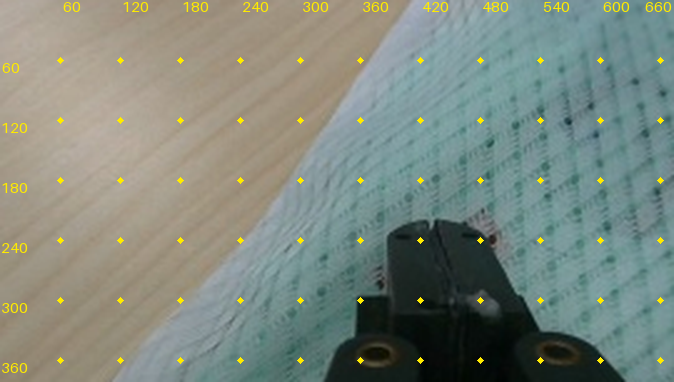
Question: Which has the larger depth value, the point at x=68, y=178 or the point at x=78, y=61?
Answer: the point at x=78, y=61

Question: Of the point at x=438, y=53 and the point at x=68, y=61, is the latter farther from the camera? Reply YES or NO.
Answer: YES

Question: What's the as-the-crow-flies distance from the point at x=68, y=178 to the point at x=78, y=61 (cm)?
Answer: 6 cm

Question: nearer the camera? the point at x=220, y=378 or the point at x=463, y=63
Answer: the point at x=220, y=378

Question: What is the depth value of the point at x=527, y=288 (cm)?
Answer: 12 cm

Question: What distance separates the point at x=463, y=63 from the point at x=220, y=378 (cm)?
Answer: 12 cm

